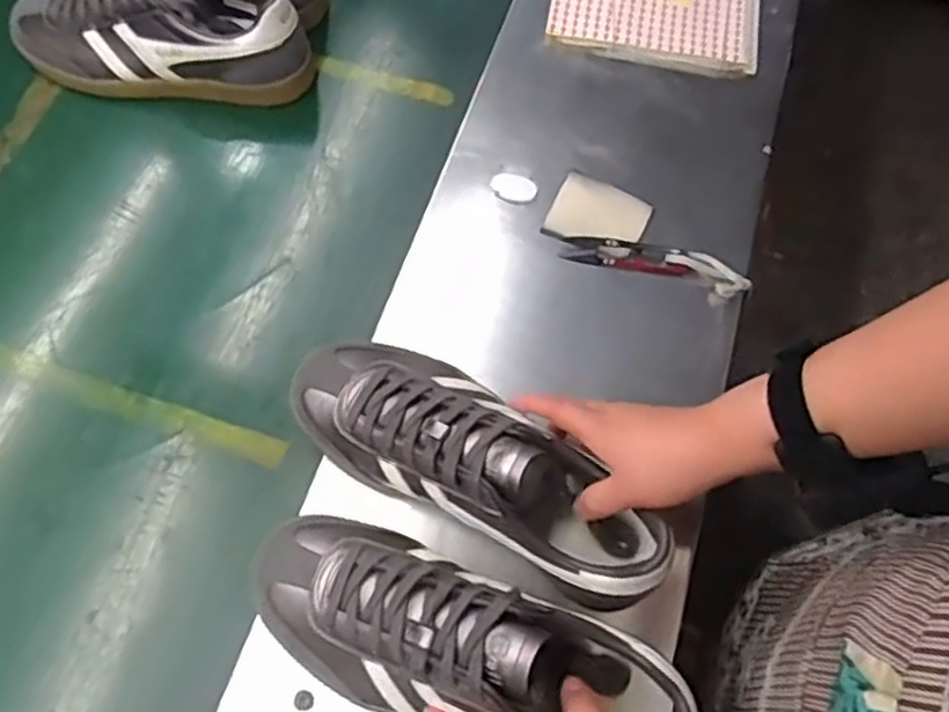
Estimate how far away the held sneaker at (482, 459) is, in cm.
51.1
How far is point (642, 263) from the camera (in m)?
0.630
